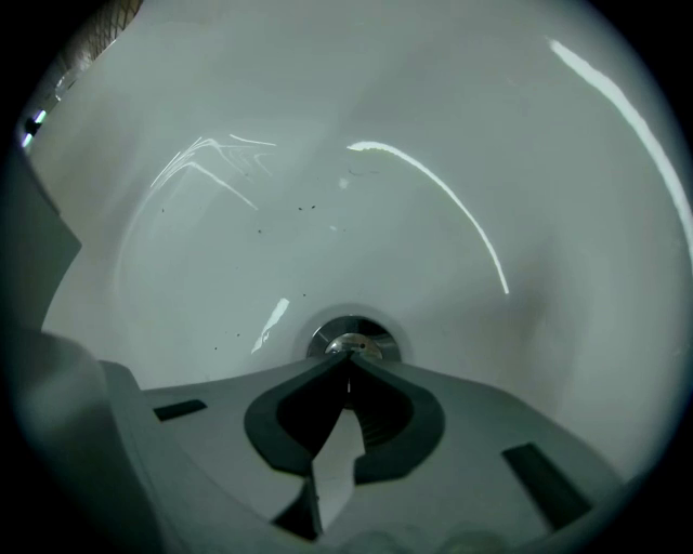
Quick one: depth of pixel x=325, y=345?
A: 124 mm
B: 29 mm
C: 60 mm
A
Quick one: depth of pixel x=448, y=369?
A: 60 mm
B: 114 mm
B
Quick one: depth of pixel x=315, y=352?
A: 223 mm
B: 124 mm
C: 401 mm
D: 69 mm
B
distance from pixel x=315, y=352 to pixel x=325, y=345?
10 mm
